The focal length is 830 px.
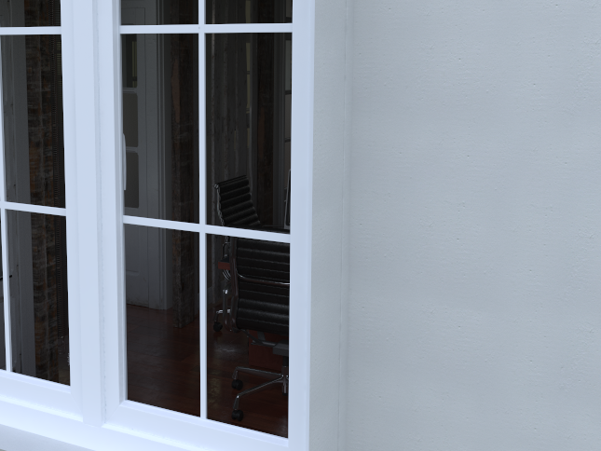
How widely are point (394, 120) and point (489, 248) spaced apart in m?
0.39

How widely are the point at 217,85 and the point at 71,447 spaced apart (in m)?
3.74

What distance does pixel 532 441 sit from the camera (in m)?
2.13

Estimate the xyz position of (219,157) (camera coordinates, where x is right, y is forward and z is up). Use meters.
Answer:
(-0.59, 6.01, 0.49)

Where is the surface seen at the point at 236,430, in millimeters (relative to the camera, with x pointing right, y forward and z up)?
(-181, 2341, -569)

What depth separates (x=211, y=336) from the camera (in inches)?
218

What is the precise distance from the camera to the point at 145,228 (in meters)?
5.97

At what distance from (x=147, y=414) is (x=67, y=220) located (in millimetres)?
619

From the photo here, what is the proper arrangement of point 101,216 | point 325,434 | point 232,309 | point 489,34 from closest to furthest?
point 489,34, point 325,434, point 101,216, point 232,309

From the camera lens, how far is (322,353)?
6.92 feet

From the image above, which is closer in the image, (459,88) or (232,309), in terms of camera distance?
(459,88)

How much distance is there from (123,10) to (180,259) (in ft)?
5.96

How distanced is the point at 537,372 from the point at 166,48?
4.21 metres

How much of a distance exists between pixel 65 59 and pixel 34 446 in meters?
1.19

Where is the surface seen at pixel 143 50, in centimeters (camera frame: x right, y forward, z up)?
(-110, 570, 123)

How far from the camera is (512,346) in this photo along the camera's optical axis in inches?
82.7

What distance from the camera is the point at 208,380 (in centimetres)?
482

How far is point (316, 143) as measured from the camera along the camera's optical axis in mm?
1940

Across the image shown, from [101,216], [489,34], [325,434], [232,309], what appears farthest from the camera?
[232,309]

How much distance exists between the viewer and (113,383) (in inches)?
97.6

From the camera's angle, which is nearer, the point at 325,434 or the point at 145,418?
the point at 325,434

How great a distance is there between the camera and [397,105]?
2.10m
